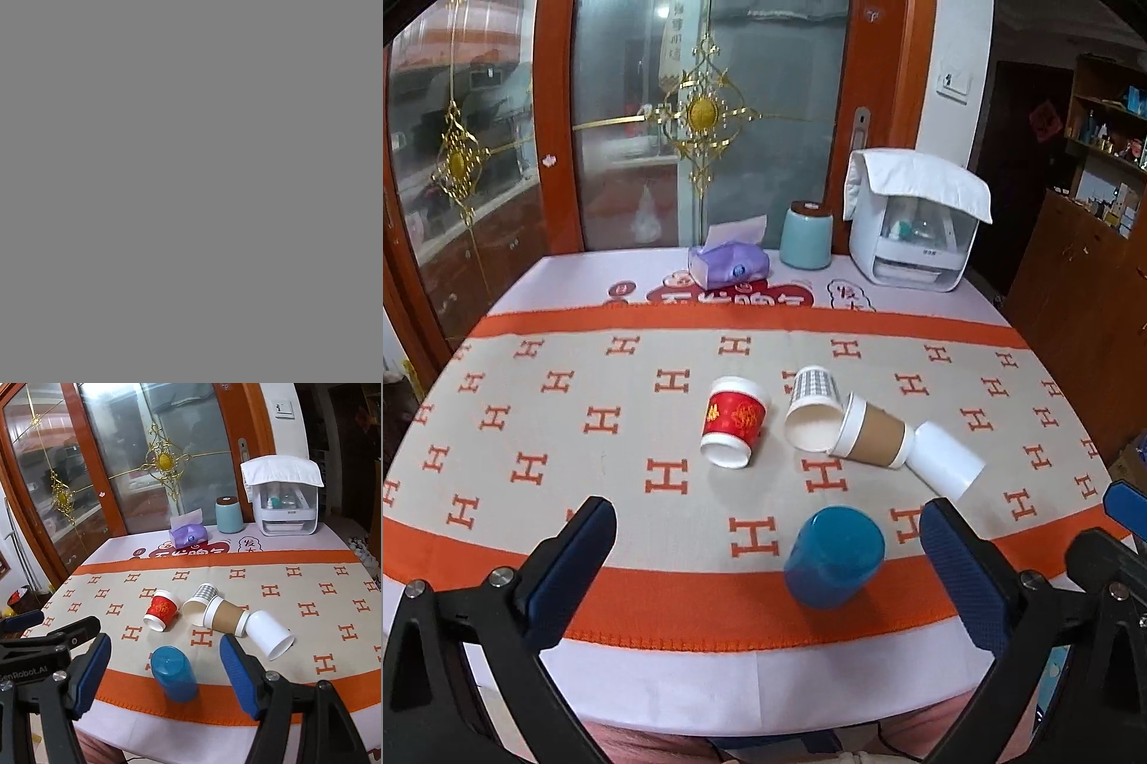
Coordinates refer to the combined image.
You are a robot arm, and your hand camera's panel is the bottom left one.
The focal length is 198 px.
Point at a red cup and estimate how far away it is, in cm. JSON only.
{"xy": [161, 610], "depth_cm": 42.4}
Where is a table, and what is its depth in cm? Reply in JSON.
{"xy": [228, 723], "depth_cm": 24.5}
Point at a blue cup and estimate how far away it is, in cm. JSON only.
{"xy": [174, 673], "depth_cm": 25.2}
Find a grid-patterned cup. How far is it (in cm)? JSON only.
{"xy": [199, 604], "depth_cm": 39.4}
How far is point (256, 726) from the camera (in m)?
0.228
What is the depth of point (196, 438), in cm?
64.7
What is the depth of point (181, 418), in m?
0.603
